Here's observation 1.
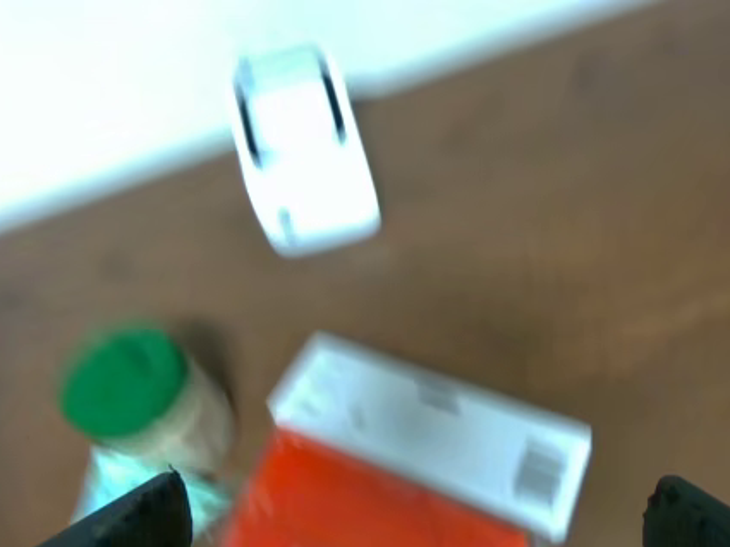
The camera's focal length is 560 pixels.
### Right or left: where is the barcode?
right

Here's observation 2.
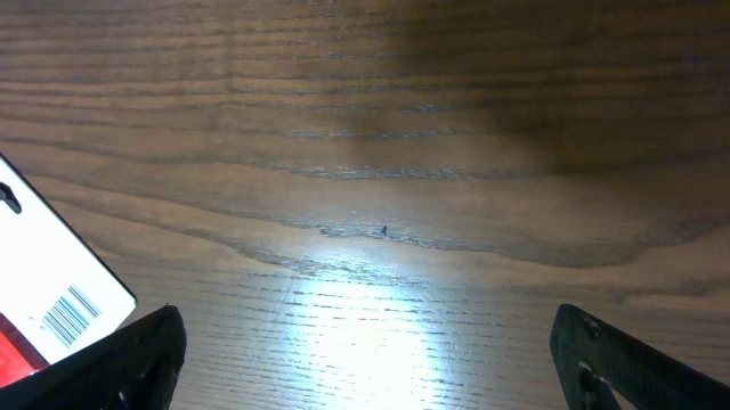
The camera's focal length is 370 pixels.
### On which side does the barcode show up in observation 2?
left

